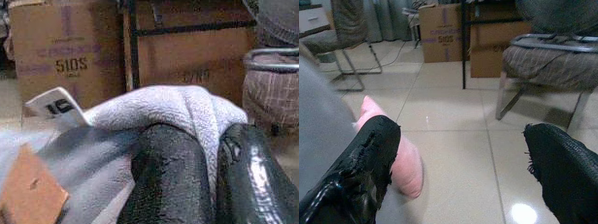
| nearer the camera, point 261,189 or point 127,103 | Point 261,189. |
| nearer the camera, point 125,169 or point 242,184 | Point 242,184. |
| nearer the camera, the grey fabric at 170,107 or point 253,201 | Point 253,201. |
